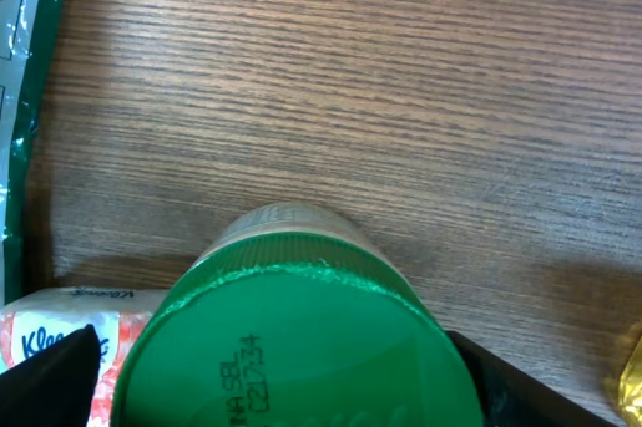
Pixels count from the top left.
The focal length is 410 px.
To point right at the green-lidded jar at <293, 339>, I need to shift 0cm right and 2cm up.
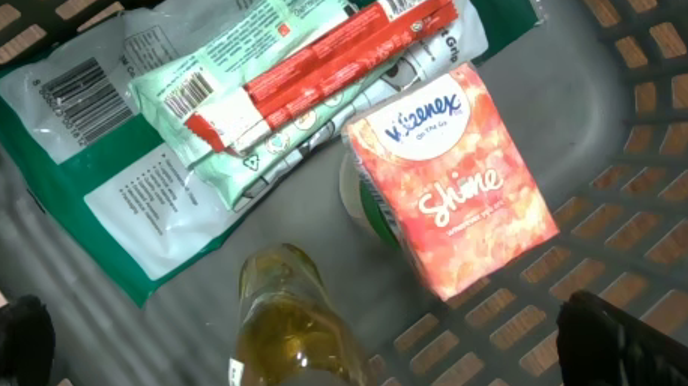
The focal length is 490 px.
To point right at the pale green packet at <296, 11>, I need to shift 0cm left and 3cm up.
